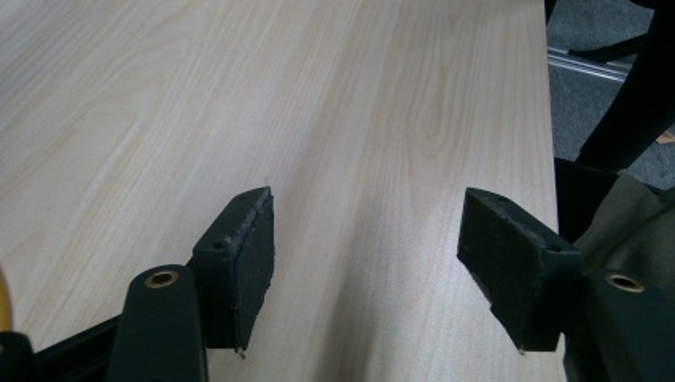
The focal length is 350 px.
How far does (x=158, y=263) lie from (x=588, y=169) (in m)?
0.454

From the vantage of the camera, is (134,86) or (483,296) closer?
(483,296)

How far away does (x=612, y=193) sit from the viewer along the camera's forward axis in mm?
317

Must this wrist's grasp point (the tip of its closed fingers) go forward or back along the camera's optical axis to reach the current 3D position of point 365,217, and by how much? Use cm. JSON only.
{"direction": "forward", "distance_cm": 5.5}

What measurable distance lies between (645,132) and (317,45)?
448 millimetres

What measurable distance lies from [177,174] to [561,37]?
1629mm

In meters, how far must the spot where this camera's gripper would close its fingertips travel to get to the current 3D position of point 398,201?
0.064

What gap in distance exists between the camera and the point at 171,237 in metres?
0.156

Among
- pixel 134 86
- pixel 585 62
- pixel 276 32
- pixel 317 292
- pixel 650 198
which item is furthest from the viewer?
pixel 585 62

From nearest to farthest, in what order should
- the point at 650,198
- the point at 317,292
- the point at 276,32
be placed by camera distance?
the point at 317,292 < the point at 276,32 < the point at 650,198

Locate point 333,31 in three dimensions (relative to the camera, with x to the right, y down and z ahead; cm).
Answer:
(-0.2, -10.8, 23.2)

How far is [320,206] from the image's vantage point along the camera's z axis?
0.169 meters

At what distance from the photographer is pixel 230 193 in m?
0.169

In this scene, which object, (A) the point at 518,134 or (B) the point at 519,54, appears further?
(B) the point at 519,54

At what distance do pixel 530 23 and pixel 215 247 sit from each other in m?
0.281

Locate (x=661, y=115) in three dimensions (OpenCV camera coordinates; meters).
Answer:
(0.380, -0.088, 0.399)

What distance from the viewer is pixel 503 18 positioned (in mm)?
252

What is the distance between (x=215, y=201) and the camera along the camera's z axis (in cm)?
16.7

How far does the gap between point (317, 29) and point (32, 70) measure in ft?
0.562

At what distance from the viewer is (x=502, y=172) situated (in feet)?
0.608

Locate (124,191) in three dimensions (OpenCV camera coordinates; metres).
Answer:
(-0.102, 0.001, 0.166)

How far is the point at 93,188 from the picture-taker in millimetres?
165

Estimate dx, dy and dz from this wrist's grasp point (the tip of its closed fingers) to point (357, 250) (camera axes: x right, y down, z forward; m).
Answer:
(-0.001, 0.021, 0.047)

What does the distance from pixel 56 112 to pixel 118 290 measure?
0.366 feet

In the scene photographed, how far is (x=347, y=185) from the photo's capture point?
17.6 centimetres

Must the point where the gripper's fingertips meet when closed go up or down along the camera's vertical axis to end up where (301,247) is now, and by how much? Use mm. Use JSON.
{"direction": "down", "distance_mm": 20}

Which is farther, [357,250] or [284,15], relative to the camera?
[284,15]
